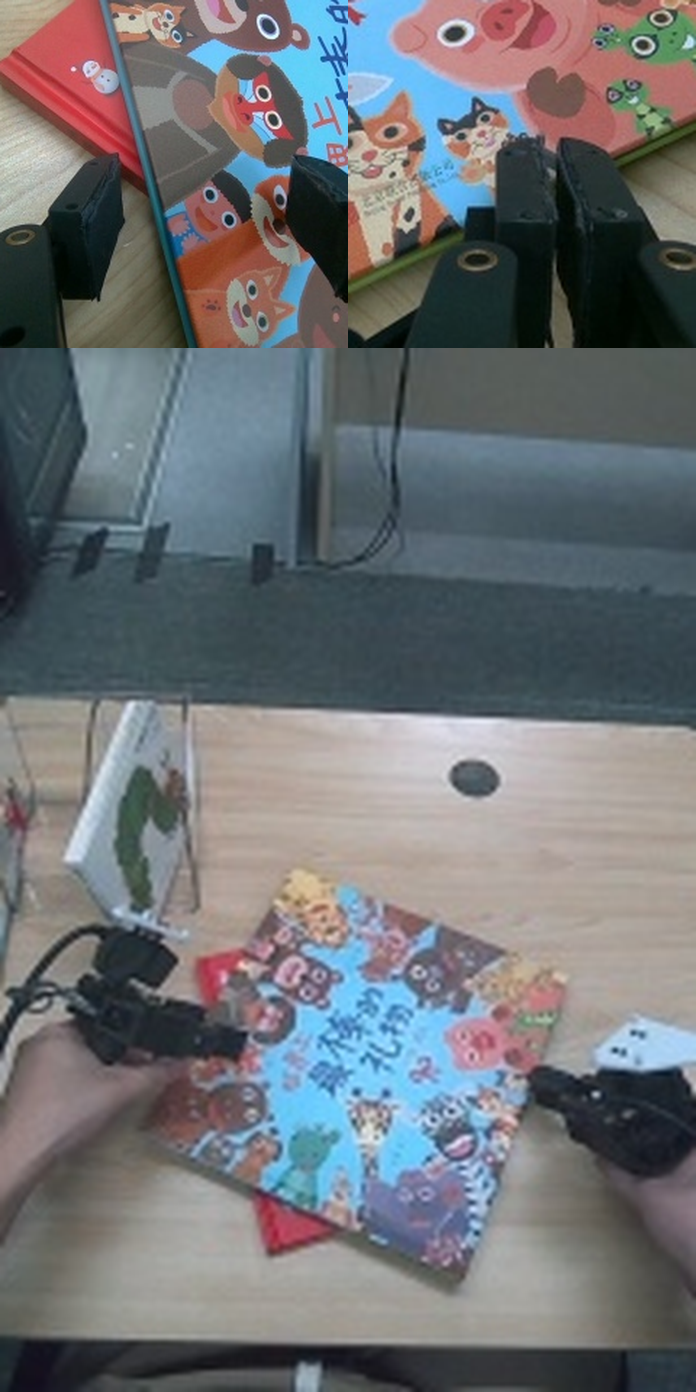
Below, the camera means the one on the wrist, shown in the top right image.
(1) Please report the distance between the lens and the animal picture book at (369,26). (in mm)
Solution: approx. 135 millimeters
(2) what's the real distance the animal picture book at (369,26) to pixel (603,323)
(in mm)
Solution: approx. 103 millimeters
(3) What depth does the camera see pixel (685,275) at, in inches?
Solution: approx. 2.5 inches
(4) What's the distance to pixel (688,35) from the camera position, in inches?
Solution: approx. 5.0 inches
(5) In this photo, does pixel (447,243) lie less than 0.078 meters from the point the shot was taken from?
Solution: no
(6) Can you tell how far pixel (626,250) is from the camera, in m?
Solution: approx. 0.071 meters
